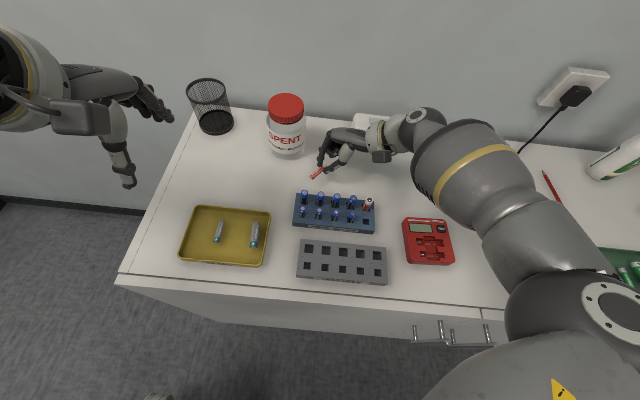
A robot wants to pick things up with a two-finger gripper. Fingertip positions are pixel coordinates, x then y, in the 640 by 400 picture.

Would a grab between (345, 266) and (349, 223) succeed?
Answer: No

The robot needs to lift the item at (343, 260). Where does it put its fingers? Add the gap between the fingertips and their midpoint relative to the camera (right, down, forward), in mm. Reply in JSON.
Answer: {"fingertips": [[340, 288], [342, 241]], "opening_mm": 90, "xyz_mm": [41, 119, 482]}

